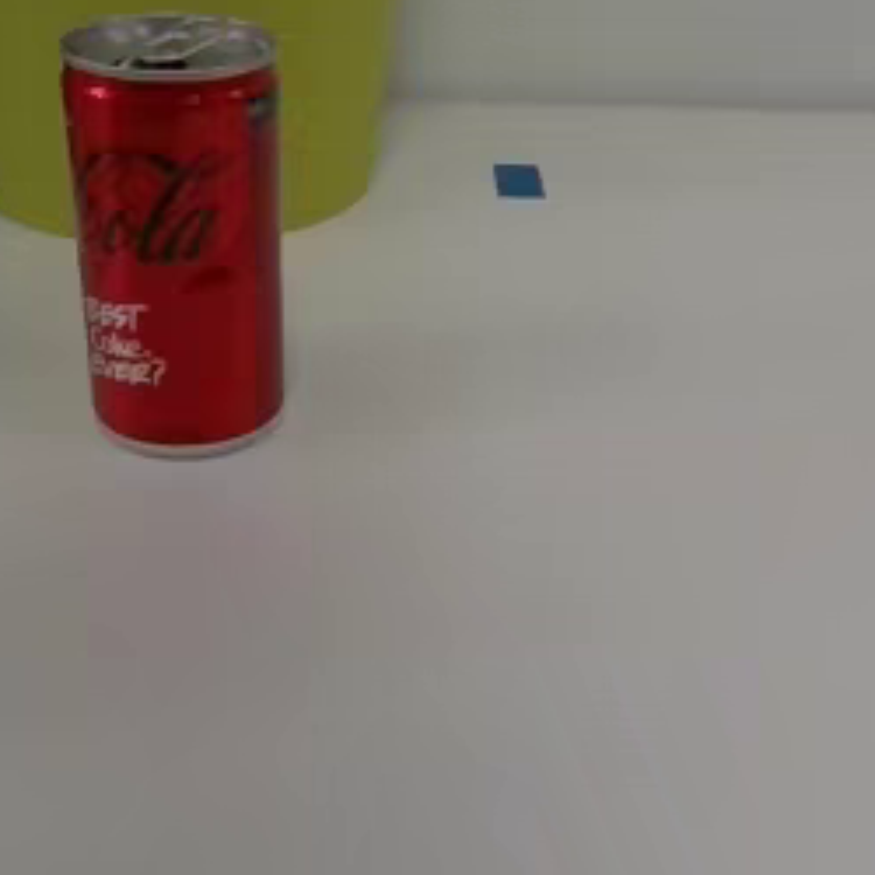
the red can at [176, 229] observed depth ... 13 inches
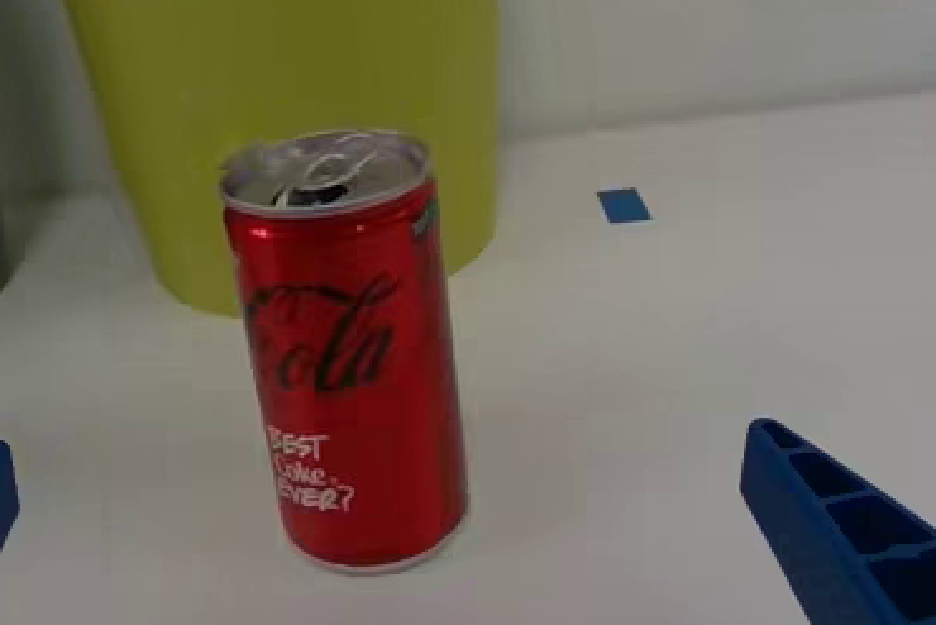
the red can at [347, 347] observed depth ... 9 inches
